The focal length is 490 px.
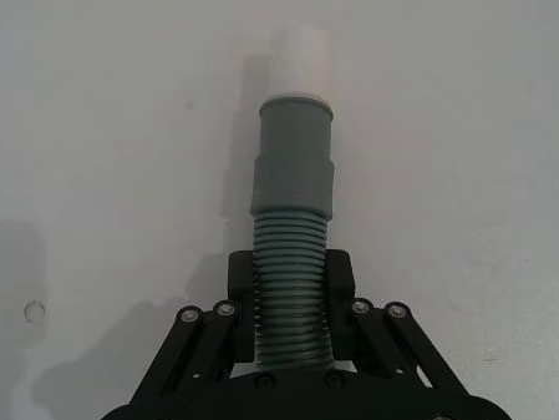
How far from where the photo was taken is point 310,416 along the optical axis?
0.10m

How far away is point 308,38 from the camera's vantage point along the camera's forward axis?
0.16 metres

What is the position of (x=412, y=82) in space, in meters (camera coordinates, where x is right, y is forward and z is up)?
(0.048, 0.176, 0.045)

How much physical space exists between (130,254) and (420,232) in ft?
0.32

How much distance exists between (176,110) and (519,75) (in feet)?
0.42

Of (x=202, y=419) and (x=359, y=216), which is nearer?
(x=202, y=419)

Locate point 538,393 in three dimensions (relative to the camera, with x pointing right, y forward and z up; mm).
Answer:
(83, 156, -58)

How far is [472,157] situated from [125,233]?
0.404 ft

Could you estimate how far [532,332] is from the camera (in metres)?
0.16

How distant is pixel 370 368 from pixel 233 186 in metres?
0.07

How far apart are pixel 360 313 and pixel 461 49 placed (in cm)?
10.7

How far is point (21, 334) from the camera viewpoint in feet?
0.51

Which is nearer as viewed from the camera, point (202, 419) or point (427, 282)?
point (202, 419)

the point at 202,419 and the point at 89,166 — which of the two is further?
the point at 89,166

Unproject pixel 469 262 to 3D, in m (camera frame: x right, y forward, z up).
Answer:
(0.064, 0.165, -0.018)

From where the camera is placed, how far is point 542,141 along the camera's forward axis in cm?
17.8

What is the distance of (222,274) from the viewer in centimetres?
16.4

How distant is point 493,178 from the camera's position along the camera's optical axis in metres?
0.17

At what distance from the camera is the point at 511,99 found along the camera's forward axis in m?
0.18

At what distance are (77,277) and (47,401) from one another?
0.04 m

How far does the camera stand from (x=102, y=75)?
0.553 feet
